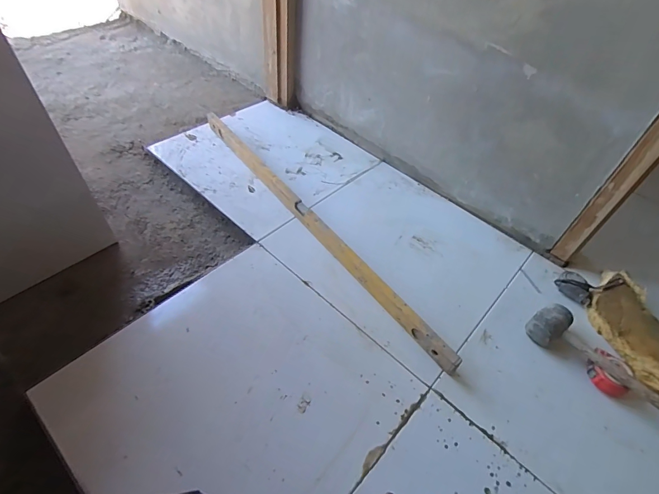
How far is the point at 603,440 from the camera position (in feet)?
2.170

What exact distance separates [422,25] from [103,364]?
3.191 feet

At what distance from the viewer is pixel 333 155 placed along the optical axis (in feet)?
3.853

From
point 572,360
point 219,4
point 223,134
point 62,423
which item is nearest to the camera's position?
point 62,423

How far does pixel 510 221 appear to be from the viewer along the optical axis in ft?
3.196

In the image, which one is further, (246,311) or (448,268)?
(448,268)

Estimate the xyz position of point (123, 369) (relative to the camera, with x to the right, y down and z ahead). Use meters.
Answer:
(-0.369, 0.219, 0.682)

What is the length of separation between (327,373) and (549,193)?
2.135 ft

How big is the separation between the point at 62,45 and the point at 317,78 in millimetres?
1191

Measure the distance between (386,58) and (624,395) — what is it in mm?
924

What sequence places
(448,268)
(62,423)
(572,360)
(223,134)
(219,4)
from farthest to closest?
(219,4) > (223,134) > (448,268) > (572,360) > (62,423)

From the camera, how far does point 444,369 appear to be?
0.708 meters

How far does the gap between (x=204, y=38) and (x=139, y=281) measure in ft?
3.730

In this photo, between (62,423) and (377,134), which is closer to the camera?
(62,423)

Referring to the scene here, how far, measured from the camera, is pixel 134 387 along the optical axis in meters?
0.663

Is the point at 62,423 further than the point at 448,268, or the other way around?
the point at 448,268

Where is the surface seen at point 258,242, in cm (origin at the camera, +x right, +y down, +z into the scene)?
(-16.9, -1.2, 90.2)

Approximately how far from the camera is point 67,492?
25.08 inches

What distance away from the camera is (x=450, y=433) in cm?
65.0

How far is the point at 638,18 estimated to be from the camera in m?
0.617

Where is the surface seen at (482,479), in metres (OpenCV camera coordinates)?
(0.251, 0.380, 0.607)

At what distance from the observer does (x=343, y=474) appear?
23.57 inches

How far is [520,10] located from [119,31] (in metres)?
1.788
